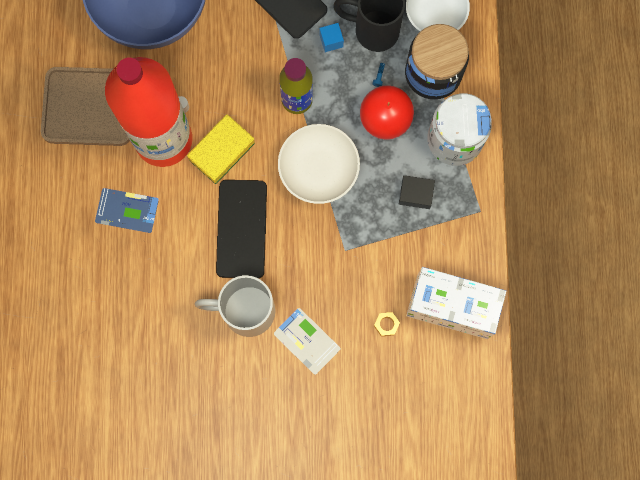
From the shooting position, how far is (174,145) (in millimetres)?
1587

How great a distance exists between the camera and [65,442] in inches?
62.69

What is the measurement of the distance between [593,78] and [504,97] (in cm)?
21.5

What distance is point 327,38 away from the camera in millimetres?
1670

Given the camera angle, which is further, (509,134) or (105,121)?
(509,134)

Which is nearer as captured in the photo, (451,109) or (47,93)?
(451,109)

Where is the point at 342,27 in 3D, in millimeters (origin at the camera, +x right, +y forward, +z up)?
(34, 1705, 324)

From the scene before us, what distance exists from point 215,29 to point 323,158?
0.864ft

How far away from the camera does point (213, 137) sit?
1.646 metres

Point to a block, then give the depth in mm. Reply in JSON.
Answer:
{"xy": [331, 37], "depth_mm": 1671}

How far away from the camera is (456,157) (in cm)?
161.3

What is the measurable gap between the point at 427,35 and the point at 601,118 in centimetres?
111.6

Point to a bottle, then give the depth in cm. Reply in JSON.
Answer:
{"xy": [149, 110], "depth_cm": 142.7}

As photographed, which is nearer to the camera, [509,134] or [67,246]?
[67,246]

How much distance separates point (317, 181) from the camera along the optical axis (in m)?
1.656

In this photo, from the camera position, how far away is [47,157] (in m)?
1.669

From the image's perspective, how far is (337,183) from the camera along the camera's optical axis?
1653 millimetres

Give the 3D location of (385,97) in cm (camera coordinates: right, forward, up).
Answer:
(9.4, 161.0, 20.5)

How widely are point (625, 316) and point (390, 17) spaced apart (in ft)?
3.663
